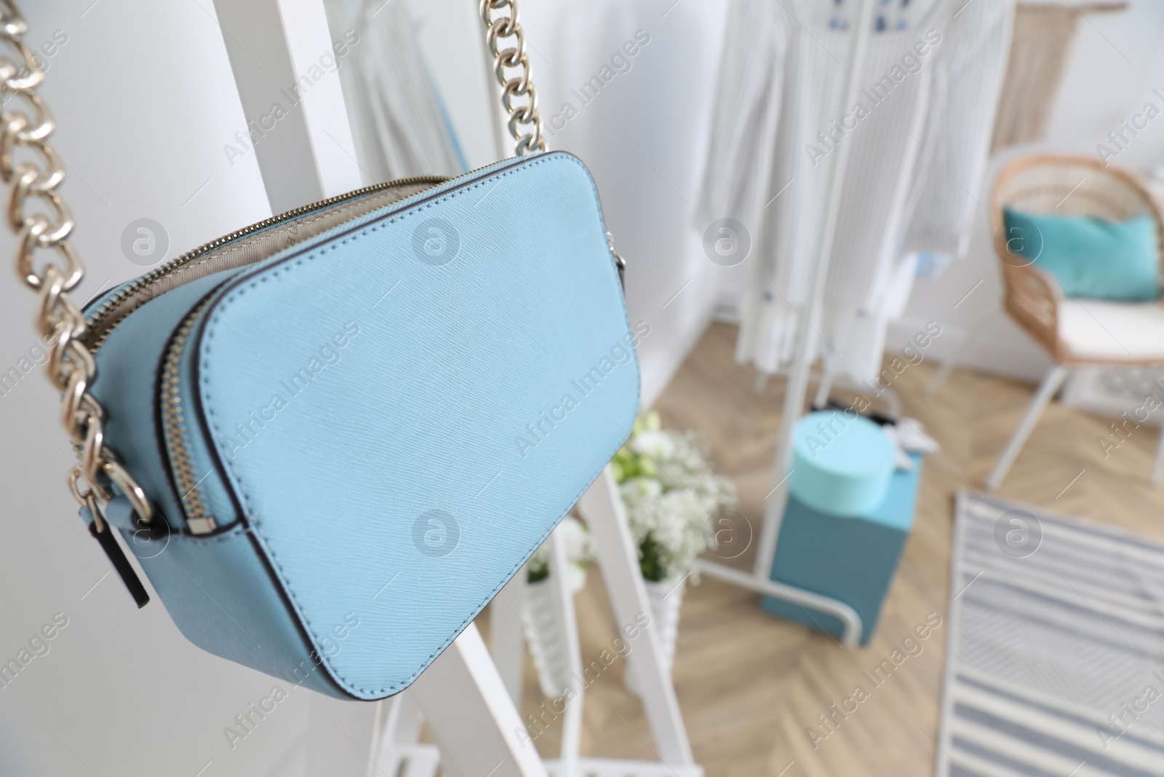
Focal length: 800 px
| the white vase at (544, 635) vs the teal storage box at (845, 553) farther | the teal storage box |
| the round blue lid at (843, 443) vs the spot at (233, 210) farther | the round blue lid at (843, 443) |
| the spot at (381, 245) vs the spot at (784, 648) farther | the spot at (784, 648) |
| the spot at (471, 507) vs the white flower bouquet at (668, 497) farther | the white flower bouquet at (668, 497) |
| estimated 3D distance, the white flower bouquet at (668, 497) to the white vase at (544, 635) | 0.32 metres |
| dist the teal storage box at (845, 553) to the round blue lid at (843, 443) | 0.22 metres |
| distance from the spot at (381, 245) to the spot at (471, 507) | 0.22 metres |
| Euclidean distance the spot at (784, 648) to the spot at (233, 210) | 1.31 metres |
